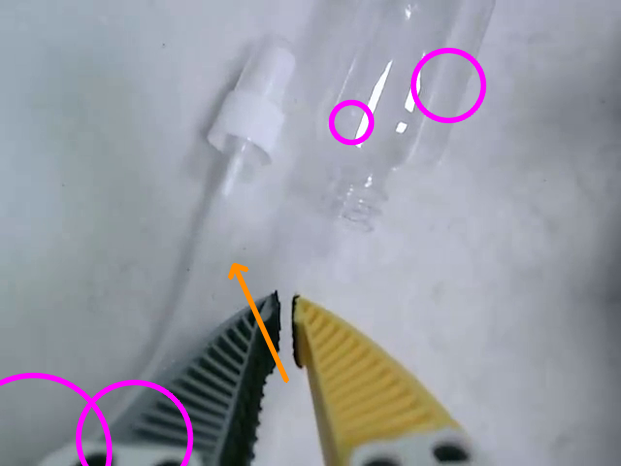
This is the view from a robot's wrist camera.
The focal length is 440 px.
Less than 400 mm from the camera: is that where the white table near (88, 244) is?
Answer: yes
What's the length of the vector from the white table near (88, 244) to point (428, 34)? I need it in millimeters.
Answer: Around 154 mm, point to point.
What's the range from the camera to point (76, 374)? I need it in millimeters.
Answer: Roughly 152 mm.
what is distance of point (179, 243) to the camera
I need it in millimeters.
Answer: 161 mm or so.
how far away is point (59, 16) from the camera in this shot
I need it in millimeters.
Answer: It's roughly 184 mm from the lens.
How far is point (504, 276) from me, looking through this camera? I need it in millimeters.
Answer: The camera is 153 mm from point (504, 276).
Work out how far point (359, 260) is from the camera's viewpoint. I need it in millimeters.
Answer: I'd say 157 mm.
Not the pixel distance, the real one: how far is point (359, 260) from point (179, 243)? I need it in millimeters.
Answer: That's roughly 66 mm.
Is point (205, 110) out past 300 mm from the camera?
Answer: no
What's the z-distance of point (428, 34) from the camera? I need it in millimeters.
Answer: 175 mm.
